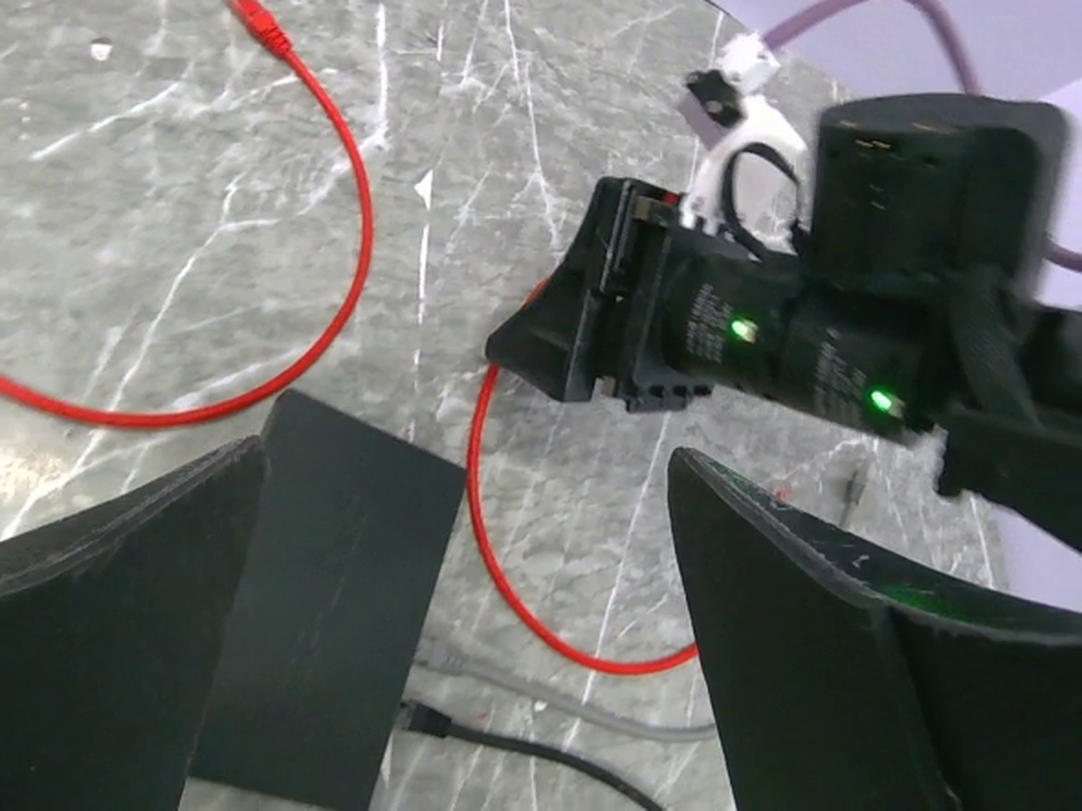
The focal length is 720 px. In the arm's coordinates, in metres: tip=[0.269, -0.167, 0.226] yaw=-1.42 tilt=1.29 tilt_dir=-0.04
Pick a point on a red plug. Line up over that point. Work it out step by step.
Red plug: at (252, 13)
Going straight down, the gripper lands at: (221, 550)
Error right in the picture ≈ -0.026 m (measured parallel to the ground, though from here the point appears right of the landing spot)
Error up in the picture ≈ 0.280 m
Picture right, in the arm's axes = (cos(yaw), sin(yaw)) = (cos(-1.42), sin(-1.42)) = (0.150, -0.989)
Picture up, in the arm's axes = (-sin(yaw), cos(yaw)) = (0.989, 0.150)
Move = error right · picture right + error up · picture up = -0.026 · (0.150, -0.989) + 0.280 · (0.989, 0.150) = (0.273, 0.068) m
New position = tip + move = (0.269, -0.167) + (0.273, 0.068) = (0.542, -0.099) m
Length of the move = √(0.273² + 0.068²) = 0.281 m
Lined up before moving (within 0.02 m)? 0.281 ≥ 0.02, so no
